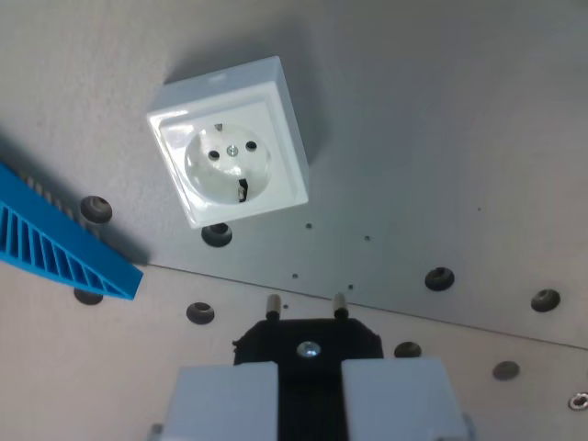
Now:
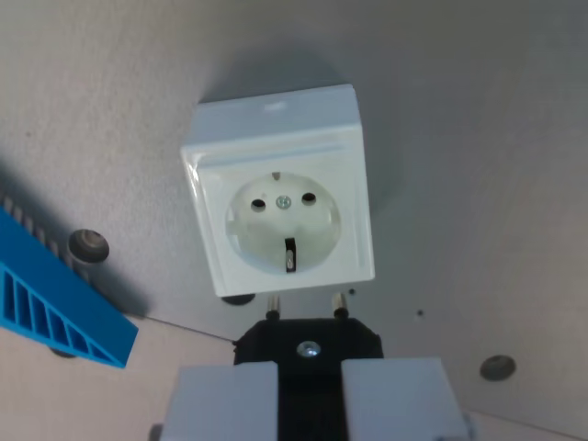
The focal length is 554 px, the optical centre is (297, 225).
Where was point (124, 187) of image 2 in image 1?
[116, 158]
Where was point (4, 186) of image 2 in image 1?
[25, 167]
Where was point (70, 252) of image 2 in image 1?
[82, 215]
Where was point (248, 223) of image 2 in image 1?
[209, 171]
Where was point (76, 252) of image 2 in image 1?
[87, 215]
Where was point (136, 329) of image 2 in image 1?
[141, 273]
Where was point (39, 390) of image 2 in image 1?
[72, 336]
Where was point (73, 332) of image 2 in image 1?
[90, 273]
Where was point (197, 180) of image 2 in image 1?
[160, 136]
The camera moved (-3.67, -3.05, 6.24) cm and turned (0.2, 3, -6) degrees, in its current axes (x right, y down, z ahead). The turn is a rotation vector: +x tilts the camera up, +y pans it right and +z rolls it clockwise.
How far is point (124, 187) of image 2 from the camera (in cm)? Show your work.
Same point in image 1: (116, 158)
Lens distortion: small
Corrected for the turn = (116, 158) rotated by (-0.2, -3, 6) degrees = (92, 138)
Parallax in y = 138 - 187 = -49 px
Pixels from centre = 138 - 225 = -87 px
Depth = (focal length · move down - pixels from centre · move ahead) / parallax = (554 · (-3.05) - (-87) · 6.24) / (-49) = (-1689.7 - (-542.88)) / (-49) = -1146.82 / (-49) = 23.4 cm
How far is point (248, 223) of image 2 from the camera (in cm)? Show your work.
Same point in image 1: (209, 171)
Lens distortion: small
Corrected for the turn = (209, 171) rotated by (-0.2, -3, 6) degrees = (185, 162)
Parallax in x = 185 - 248 = -63 px
Pixels from centre = 185 - 297 = -112 px
Depth = (focal length · move right - pixels from centre · move ahead) / parallax = (554 · (-3.67) - (-112) · 6.24) / (-63) = (-2033.18 - (-698.88)) / (-63) = -1334.3 / (-63) = 21.2 cm
